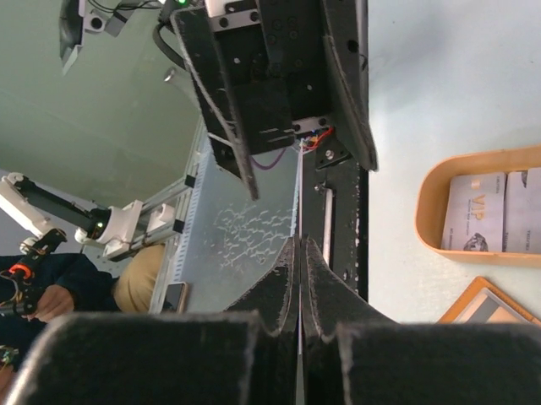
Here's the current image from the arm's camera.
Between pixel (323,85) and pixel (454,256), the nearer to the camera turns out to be pixel (323,85).
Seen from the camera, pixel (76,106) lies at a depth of sixty-six inches.
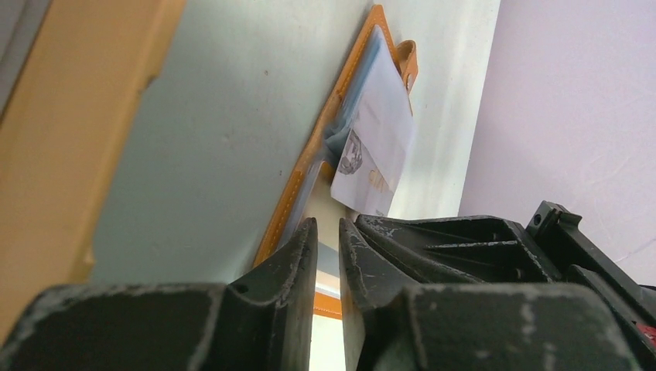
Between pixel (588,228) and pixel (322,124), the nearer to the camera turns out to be pixel (322,124).
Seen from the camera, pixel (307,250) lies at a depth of four inches.
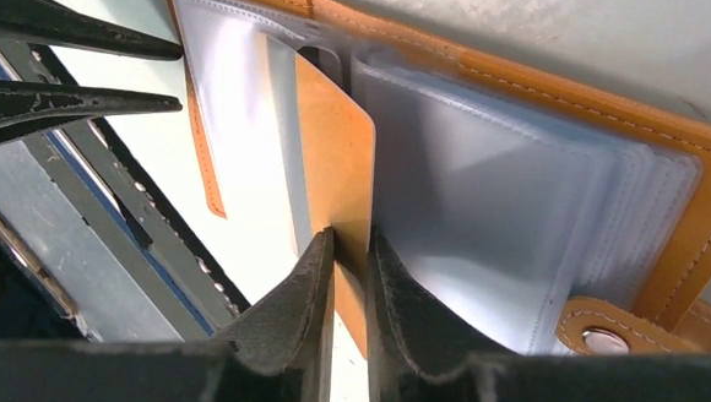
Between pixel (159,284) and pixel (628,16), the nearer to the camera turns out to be pixel (628,16).
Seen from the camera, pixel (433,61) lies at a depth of four inches.
